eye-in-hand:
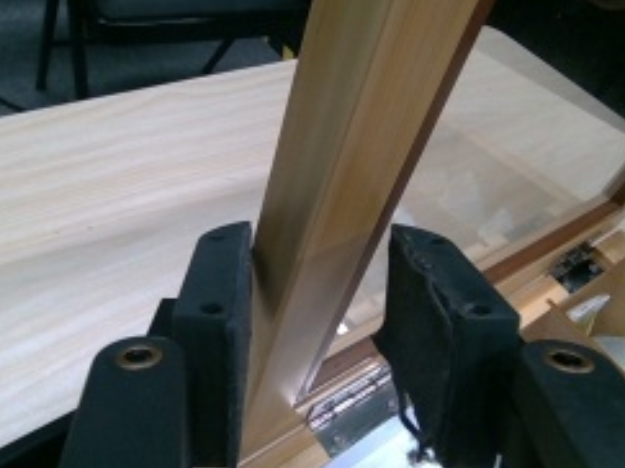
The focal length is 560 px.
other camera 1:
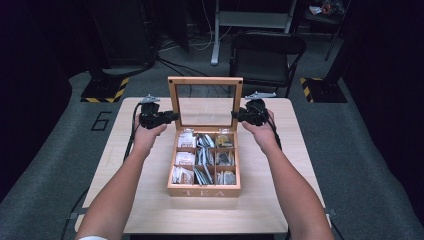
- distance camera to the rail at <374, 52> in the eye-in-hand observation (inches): 3
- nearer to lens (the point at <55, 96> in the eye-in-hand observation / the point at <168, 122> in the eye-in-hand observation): point at <168, 122> in the eye-in-hand observation
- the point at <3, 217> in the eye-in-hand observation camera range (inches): 11
